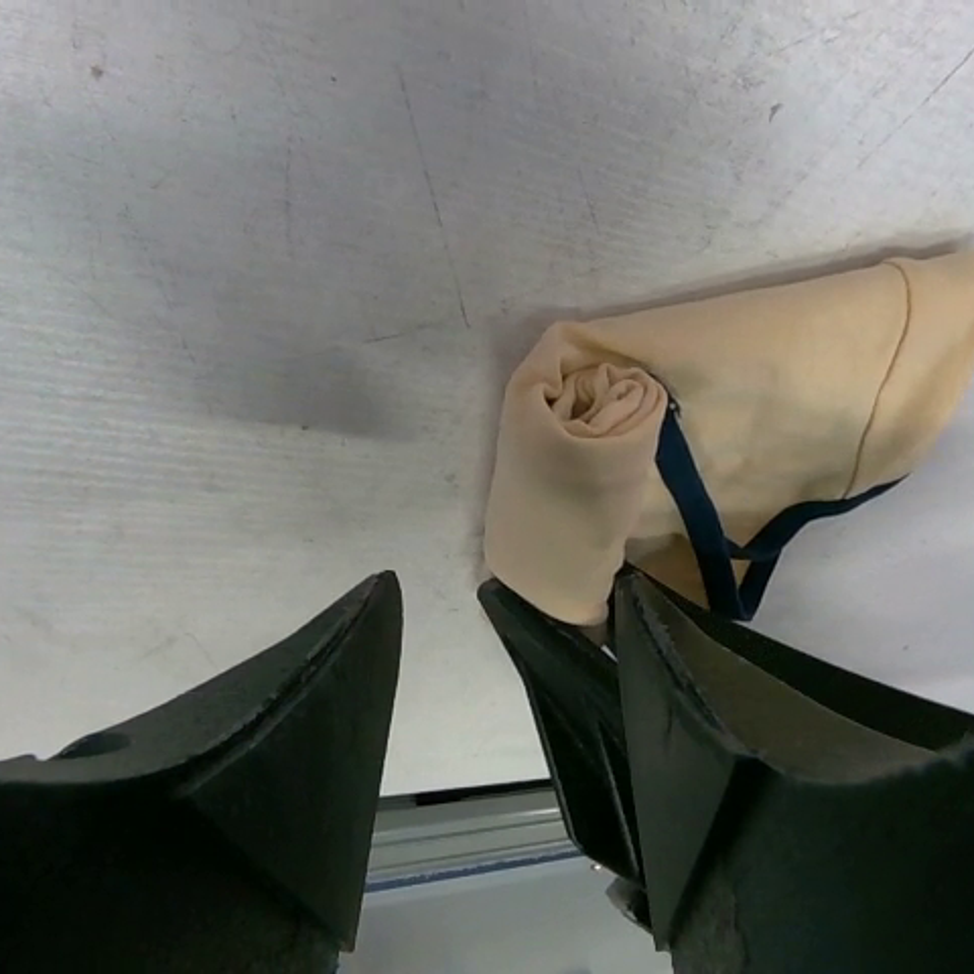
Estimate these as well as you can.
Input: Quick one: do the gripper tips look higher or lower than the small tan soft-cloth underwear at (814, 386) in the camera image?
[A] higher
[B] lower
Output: B
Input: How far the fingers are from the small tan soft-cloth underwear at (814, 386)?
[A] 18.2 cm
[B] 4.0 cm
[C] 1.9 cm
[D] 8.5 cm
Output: D
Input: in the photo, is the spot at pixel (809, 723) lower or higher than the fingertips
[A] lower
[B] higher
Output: A
